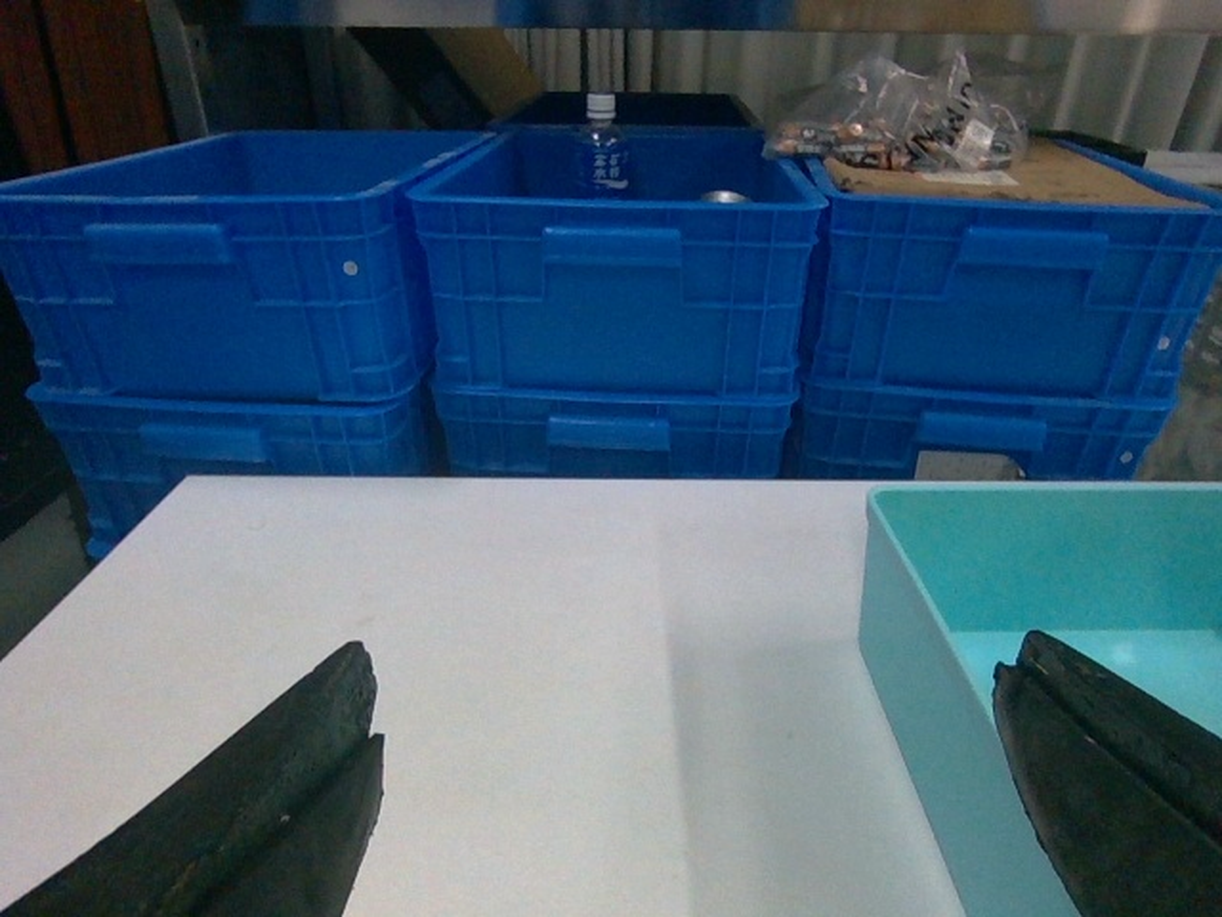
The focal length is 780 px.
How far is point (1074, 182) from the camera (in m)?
0.730
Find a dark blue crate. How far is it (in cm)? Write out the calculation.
Location: (562, 434)
Edge pixels: (446, 430), (782, 441)
Span in the image = √((782 − 446)² + (441 − 430)²) = 336 px
True span ≈ 29.1 cm
Depth = focal length × true span / span in the image = 780 × 29.1 / 336 = 67.6 cm
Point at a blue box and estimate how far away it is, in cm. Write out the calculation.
Location: (128, 447)
Edge pixels: (73, 470), (430, 470)
Span in the image = 430 − 73 = 357 px
True span ≈ 30.4 cm
Depth = focal length × true span / span in the image = 780 × 30.4 / 357 = 66.4 cm
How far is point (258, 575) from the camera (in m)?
0.518
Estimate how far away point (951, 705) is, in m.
0.318
